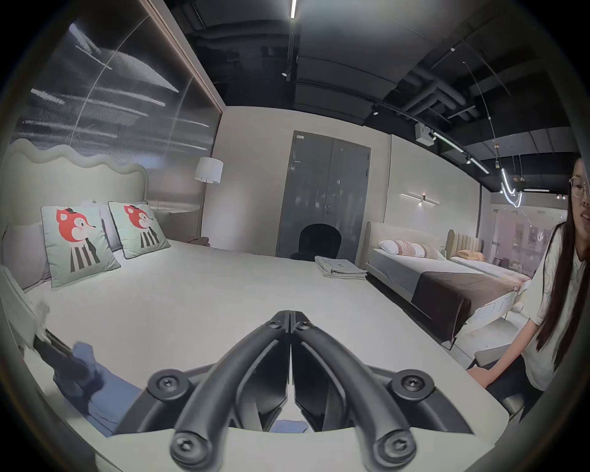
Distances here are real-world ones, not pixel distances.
How far are pixel (332, 282) and pixel (245, 109) from each other?
3.27 m

How far are pixel (324, 206) and pixel (282, 104) from each other?
2.06 m

How far are pixel (375, 285) and pixel (320, 116) from each other?
3.02 m

Does pixel (245, 109) lie farther from the camera than pixel (203, 116)?
yes

what depth is pixel (324, 206) at
2.92 m

Range to pixel (320, 116)?
2.67 m

